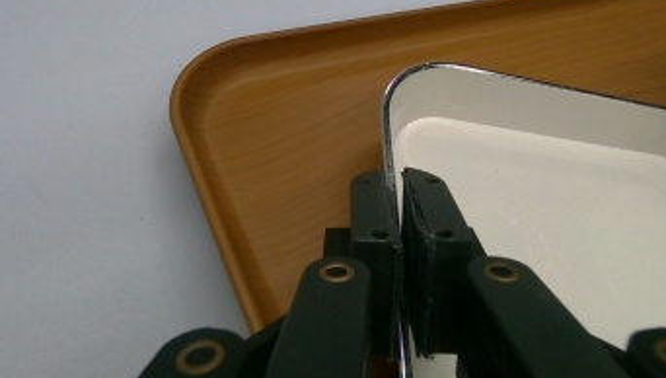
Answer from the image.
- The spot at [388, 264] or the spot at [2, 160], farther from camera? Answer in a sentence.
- Of the spot at [388, 264] and the spot at [2, 160], the more distant from the viewpoint is the spot at [2, 160].
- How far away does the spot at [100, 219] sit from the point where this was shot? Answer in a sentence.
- Relative to the camera, the spot at [100, 219] sits at a depth of 121 millimetres.
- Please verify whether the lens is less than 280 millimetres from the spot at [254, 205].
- Yes.
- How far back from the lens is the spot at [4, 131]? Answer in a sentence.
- The range from the camera to the spot at [4, 131] is 133 millimetres.
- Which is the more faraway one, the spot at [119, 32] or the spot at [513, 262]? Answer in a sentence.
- Comparing how far the spot at [119, 32] and the spot at [513, 262] are from the camera, the farther is the spot at [119, 32].
